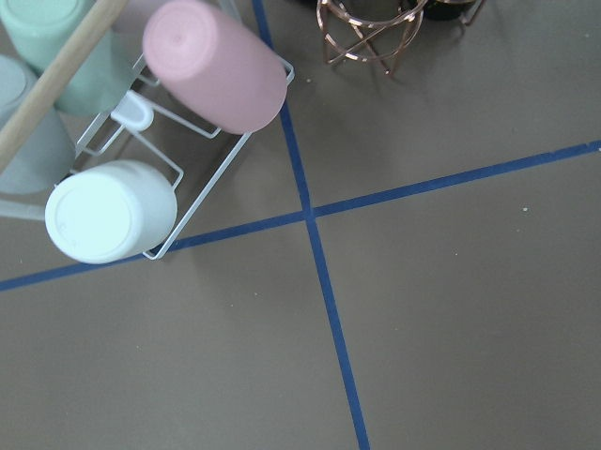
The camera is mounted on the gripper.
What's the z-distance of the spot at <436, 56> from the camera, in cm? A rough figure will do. Roughly 41 centimetres
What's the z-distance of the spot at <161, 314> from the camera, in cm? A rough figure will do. Roughly 42 centimetres
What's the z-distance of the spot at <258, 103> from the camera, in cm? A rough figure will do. Roughly 33 centimetres
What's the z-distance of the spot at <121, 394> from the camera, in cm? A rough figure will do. Roughly 42 centimetres
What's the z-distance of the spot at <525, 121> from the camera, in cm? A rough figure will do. Roughly 41 centimetres
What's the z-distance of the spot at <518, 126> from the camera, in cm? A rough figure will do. Roughly 41 centimetres
